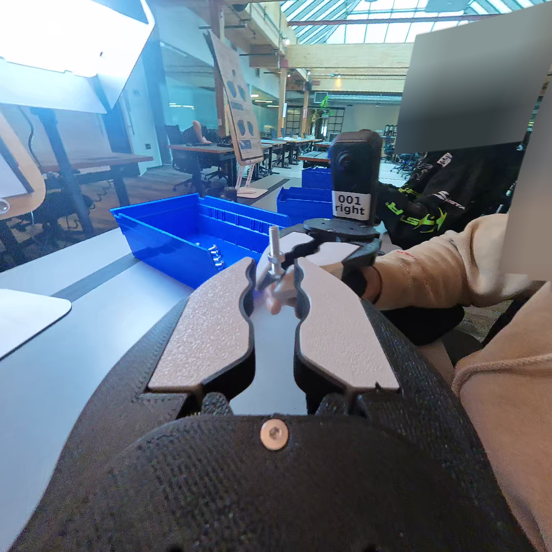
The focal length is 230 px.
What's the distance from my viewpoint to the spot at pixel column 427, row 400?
I'd say 6.0 centimeters.
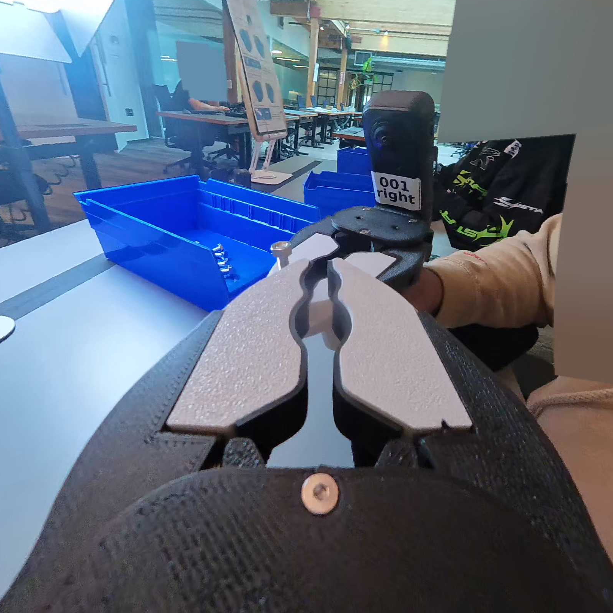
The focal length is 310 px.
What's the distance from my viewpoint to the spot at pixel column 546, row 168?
I'd say 72.2 centimeters.
